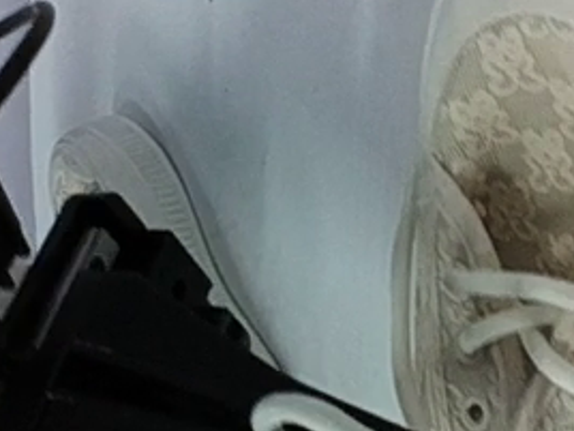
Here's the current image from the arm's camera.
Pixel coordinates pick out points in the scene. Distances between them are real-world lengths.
I'd like to know the distance between the point at <410, 198> and the point at <549, 20>.
6.3cm

Along the viewing direction, how far away is the point at <410, 198>?
18.4cm

Need depth of the point at <450, 187> from the camera.
16.7cm

What's the spatial distance between the point at <260, 209> and the point at <527, 202>?
17.9cm

Between the point at <527, 202> and the point at <311, 284>, what's closest to the camera?
the point at <527, 202>

What is the distance between the camera and the point at <260, 209>?
33.4cm

